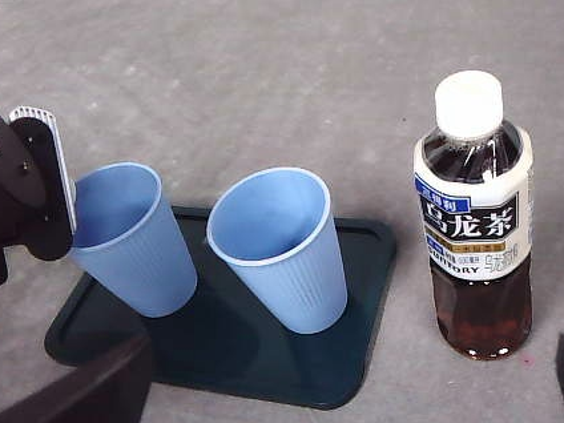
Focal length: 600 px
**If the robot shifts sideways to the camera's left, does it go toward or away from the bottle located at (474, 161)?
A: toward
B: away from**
B

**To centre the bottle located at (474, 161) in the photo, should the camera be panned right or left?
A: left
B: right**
B

